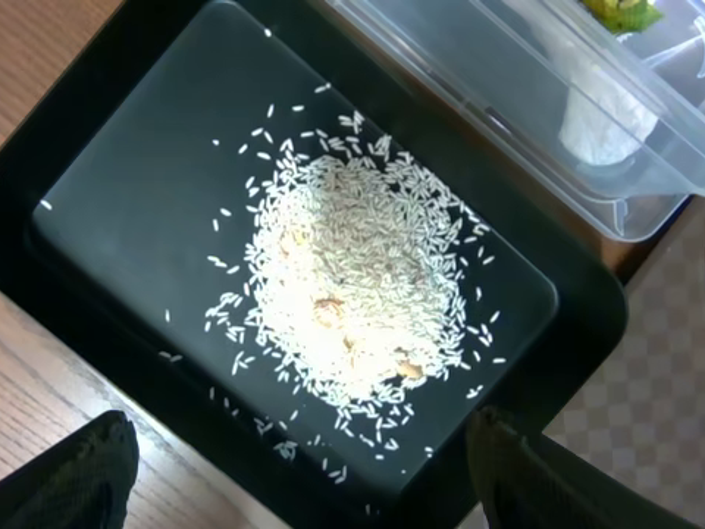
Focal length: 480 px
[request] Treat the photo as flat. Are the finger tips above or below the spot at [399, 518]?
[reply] above
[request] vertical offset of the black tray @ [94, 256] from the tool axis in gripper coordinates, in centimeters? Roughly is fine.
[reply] down: 3 centimeters
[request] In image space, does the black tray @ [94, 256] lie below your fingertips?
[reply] no
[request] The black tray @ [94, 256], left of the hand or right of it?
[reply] left
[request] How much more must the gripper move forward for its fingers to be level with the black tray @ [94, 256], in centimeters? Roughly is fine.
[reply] 15 centimeters
